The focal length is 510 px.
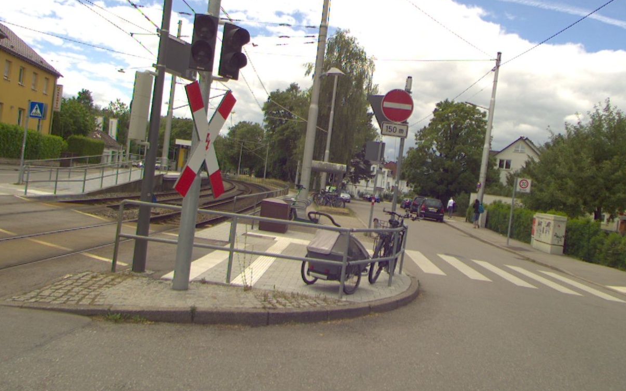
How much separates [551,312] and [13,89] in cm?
4528

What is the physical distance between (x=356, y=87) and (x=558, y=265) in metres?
30.0

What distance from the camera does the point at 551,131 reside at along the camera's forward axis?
2905 centimetres

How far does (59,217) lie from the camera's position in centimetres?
1239

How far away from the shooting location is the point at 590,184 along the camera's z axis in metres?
25.9

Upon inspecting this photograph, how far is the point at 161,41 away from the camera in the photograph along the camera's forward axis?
22.5ft

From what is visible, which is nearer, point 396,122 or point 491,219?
point 396,122

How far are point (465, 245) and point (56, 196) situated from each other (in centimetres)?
1520

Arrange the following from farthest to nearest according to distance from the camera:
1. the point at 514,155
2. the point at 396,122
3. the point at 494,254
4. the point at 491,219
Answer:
the point at 514,155 > the point at 491,219 > the point at 494,254 > the point at 396,122

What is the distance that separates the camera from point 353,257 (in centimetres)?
743

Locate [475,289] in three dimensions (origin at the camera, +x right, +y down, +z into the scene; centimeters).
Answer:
(313, 173, 978)

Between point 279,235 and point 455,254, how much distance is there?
5845 millimetres

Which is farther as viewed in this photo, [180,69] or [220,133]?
[180,69]

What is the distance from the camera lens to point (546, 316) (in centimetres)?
793

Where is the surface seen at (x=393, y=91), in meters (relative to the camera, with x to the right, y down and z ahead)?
(1.48, -1.84, 9.38)

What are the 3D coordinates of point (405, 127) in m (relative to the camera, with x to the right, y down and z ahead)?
(1.71, -1.20, 9.44)

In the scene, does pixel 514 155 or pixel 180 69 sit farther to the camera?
pixel 514 155

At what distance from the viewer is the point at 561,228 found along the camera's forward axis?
20.1 metres

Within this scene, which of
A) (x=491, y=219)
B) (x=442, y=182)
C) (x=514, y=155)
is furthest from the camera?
(x=514, y=155)

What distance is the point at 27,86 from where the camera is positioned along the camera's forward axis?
1765 inches

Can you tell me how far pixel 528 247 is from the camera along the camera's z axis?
22.3 metres

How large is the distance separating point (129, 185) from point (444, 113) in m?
42.8

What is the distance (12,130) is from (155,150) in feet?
120
